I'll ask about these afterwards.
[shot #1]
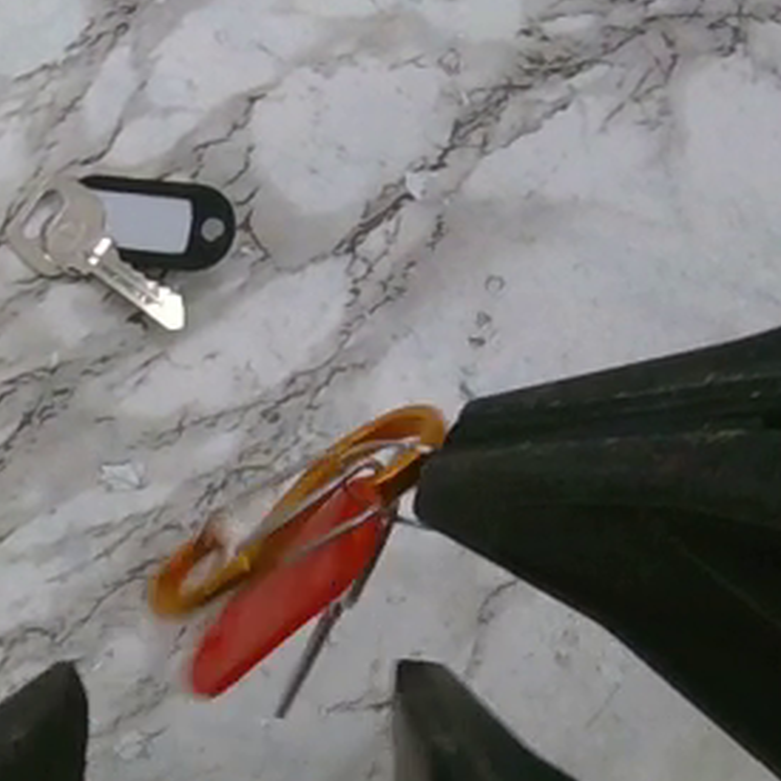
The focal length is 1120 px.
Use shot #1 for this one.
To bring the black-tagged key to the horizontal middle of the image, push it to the right.
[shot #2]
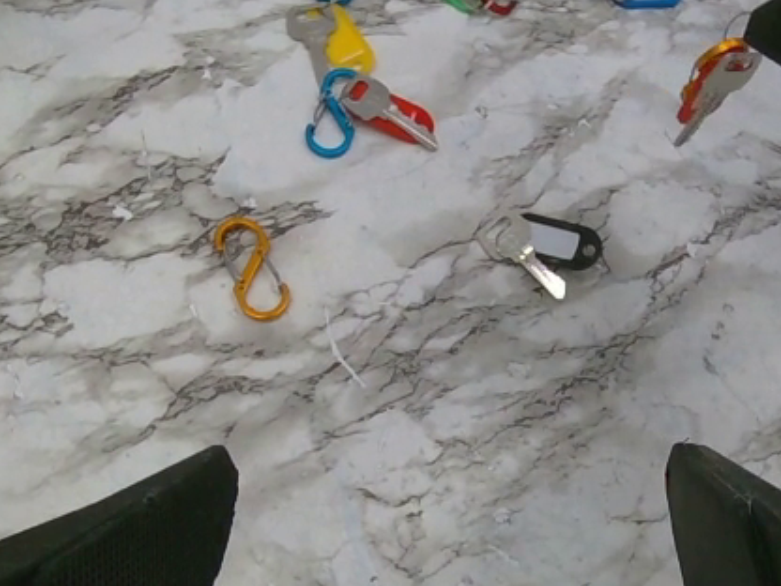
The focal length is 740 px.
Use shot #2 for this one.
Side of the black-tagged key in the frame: right.
